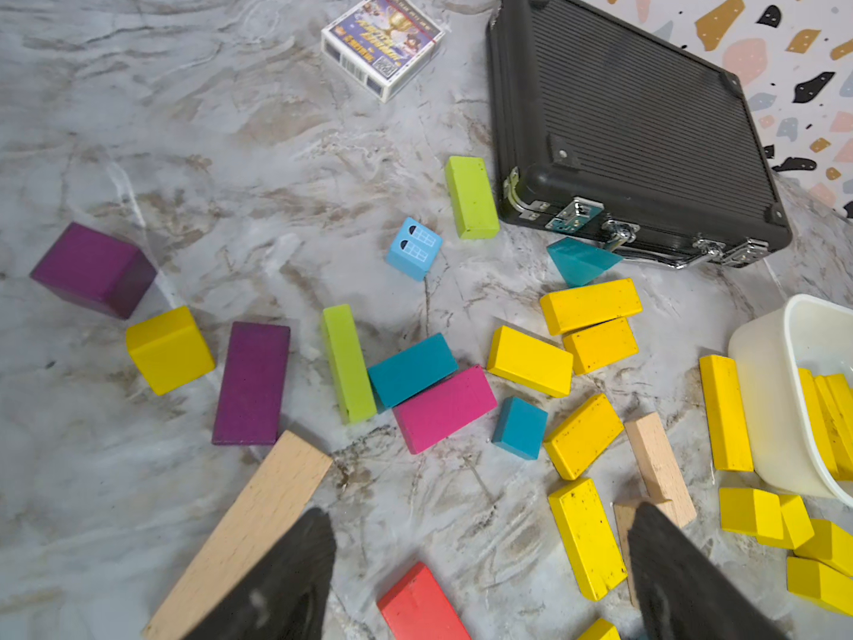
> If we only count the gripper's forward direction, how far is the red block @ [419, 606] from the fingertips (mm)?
Approximately 54 mm.
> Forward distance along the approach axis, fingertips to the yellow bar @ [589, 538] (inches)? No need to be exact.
Approximately 4 in.
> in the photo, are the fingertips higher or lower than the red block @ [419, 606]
Higher.
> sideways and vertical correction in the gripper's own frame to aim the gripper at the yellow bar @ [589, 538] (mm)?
Right: 68 mm, down: 155 mm.
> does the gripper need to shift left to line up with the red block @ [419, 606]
Yes.
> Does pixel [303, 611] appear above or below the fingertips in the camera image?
Below.
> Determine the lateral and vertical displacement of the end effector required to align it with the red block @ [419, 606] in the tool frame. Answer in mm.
Left: 33 mm, down: 137 mm.
